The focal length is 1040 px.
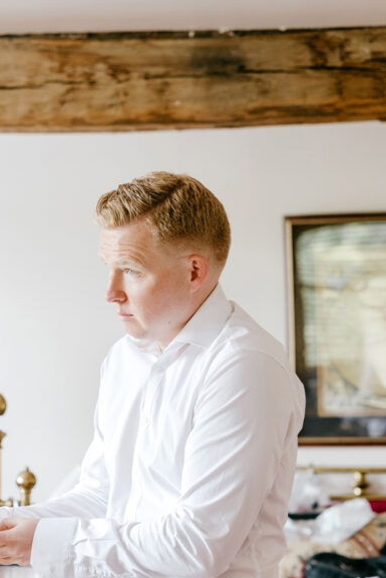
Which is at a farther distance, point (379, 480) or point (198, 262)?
point (379, 480)

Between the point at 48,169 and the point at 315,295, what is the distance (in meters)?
1.11

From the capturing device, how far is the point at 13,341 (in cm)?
386

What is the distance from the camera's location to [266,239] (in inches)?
153

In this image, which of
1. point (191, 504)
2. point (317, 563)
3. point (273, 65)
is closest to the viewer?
point (191, 504)

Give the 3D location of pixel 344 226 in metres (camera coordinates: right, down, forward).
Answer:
(0.56, -0.23, 3.87)

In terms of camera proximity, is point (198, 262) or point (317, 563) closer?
point (198, 262)

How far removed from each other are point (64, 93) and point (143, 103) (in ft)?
0.92

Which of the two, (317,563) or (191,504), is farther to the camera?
(317,563)

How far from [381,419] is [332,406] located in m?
0.18

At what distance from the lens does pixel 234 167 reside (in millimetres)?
3914

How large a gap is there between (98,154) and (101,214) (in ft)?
7.90

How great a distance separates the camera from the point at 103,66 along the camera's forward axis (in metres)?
3.66

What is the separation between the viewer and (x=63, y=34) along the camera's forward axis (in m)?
3.67

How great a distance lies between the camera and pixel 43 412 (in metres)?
3.84

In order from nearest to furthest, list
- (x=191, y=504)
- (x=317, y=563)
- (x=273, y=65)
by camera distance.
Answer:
(x=191, y=504) → (x=317, y=563) → (x=273, y=65)

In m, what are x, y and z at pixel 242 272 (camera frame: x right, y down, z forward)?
(0.18, -0.06, 3.87)

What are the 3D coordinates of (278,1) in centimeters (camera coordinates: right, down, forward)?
(27, -93, 340)

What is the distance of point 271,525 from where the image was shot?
1.52m

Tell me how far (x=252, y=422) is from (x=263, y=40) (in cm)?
247

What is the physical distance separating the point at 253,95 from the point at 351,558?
62.8 inches

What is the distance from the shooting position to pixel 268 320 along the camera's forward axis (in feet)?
12.6

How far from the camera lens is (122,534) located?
56.5 inches
